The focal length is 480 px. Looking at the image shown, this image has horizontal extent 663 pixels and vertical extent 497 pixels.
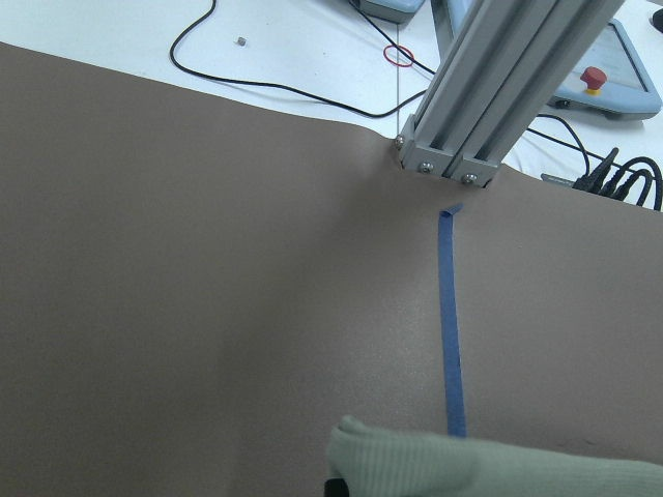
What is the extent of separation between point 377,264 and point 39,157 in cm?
20.2

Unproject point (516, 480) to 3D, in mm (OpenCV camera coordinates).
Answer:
(78, 97, 203)

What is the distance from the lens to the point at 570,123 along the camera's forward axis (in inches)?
23.80

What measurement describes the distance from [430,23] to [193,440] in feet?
2.109

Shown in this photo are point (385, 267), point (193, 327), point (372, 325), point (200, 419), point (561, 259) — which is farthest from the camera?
point (561, 259)

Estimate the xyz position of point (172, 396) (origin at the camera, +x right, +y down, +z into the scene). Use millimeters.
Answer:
(-73, 66, 221)

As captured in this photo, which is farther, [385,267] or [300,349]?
[385,267]

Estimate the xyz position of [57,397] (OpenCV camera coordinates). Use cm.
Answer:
(-11.9, 6.3, 20.8)

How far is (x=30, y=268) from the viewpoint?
23.5cm

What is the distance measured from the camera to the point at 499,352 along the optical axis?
279mm

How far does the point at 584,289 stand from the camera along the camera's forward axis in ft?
1.059

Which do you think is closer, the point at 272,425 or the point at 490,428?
the point at 272,425

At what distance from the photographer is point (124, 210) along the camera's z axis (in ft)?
0.874

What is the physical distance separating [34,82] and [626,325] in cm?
40.9

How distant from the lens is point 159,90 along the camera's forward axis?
322 mm

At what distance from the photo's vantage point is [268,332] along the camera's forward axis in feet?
0.818

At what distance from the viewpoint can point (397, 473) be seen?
0.613ft

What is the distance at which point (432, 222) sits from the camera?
1.049 ft

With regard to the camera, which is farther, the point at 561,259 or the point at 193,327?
the point at 561,259

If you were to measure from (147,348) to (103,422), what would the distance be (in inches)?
1.46

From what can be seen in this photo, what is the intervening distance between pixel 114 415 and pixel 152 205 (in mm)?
116

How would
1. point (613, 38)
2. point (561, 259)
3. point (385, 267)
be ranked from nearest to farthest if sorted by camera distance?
point (385, 267) → point (561, 259) → point (613, 38)

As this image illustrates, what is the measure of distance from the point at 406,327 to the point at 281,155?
5.46 inches
